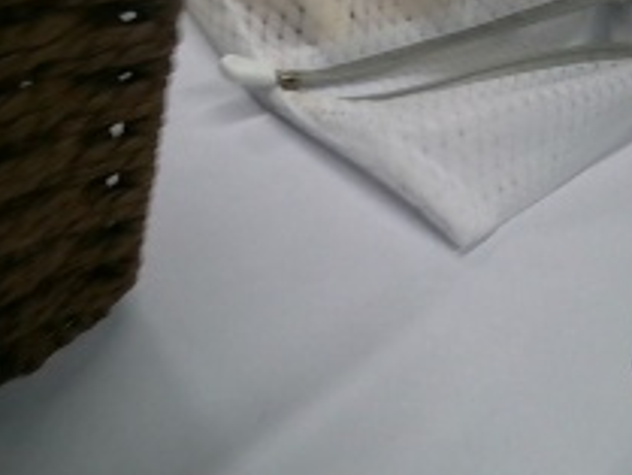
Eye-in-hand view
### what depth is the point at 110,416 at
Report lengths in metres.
About 0.131 m.

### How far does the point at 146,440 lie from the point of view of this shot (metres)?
About 0.130 m.

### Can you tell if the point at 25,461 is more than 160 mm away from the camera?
Nope.

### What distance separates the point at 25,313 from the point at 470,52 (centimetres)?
About 20.2 cm.

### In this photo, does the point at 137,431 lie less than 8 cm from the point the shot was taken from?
Nope.

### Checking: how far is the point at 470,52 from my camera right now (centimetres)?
About 26.2 cm.

